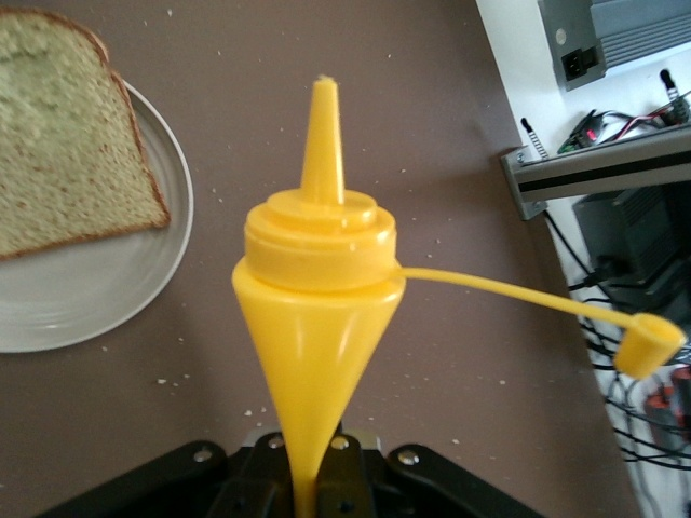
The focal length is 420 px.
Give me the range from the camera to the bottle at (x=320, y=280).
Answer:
Around 9.3 cm.
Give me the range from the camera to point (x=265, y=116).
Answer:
Around 36.0 cm.
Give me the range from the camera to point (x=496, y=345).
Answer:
Around 47.8 cm.
